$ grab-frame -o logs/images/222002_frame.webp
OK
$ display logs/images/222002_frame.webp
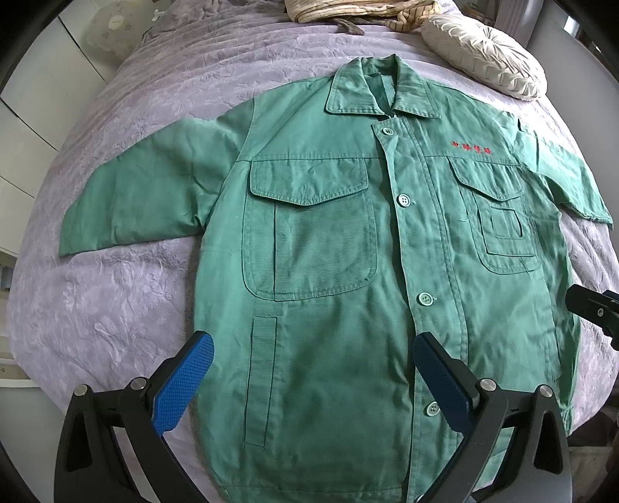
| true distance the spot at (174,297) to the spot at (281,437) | 0.194 m |
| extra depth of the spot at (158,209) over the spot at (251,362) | 0.061 m |
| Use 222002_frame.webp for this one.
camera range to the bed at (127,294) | 0.252 m |
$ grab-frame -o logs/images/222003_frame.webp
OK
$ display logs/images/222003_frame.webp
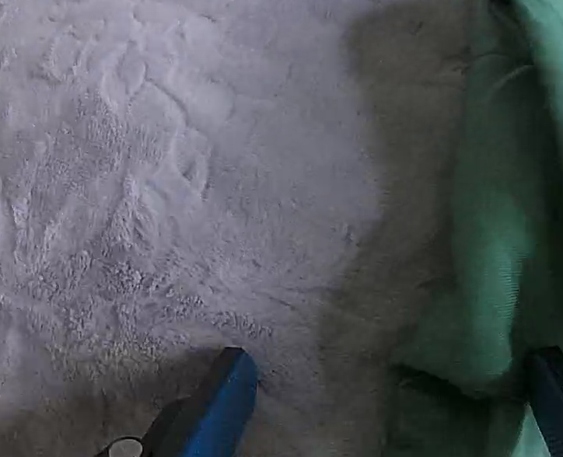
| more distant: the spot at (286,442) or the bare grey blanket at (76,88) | the bare grey blanket at (76,88) |
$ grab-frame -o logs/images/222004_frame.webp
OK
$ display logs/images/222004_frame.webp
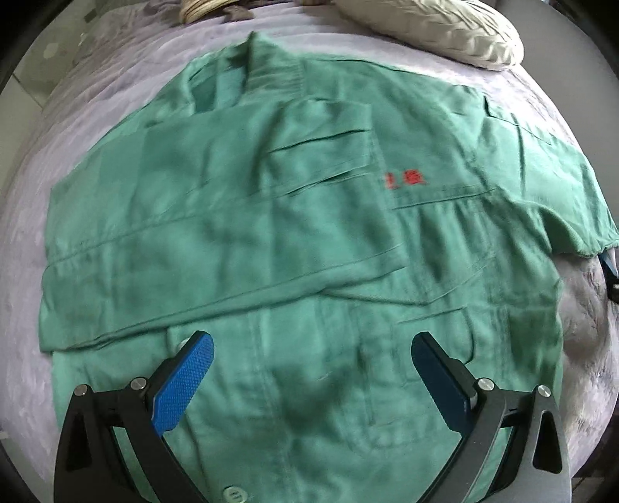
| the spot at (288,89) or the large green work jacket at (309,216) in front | the large green work jacket at (309,216) |
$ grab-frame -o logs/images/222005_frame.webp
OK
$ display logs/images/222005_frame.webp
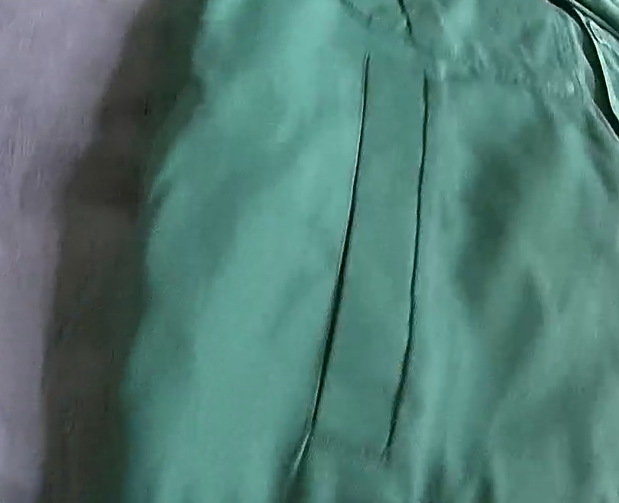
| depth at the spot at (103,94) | 0.125 m |
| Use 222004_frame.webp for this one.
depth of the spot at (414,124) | 0.295 m |
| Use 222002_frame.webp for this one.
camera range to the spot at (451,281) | 0.212 m |
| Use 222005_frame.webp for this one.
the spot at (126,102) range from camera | 0.127 m |
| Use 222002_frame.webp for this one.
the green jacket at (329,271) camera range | 0.231 m |
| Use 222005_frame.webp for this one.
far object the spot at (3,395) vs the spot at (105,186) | the spot at (105,186) |
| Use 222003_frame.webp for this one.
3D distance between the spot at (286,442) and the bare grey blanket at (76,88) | 0.125 m |
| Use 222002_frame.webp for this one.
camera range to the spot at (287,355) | 0.211 m |
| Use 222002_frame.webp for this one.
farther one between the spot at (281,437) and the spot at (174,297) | the spot at (174,297) |
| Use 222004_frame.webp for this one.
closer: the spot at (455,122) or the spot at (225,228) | the spot at (225,228) |
